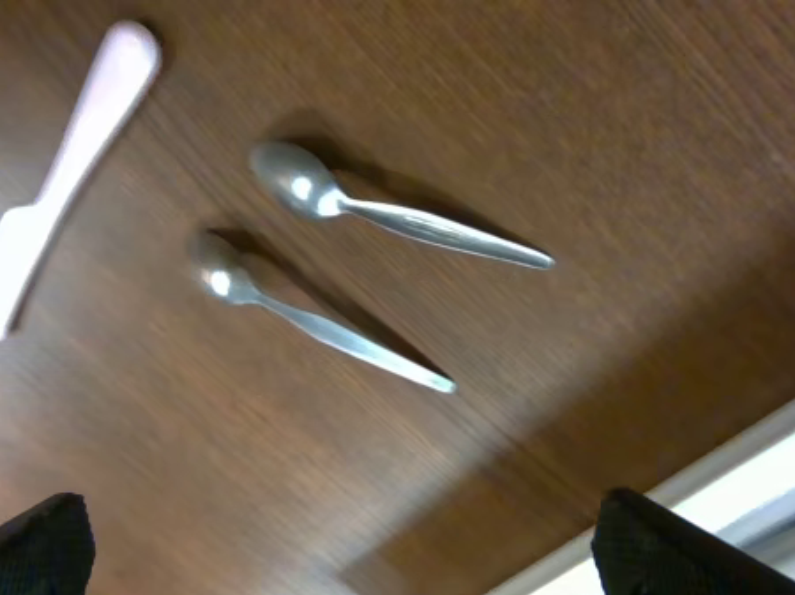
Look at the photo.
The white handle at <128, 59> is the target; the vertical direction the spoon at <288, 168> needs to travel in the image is up.
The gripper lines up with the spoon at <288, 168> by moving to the left.
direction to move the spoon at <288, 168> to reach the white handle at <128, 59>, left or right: left
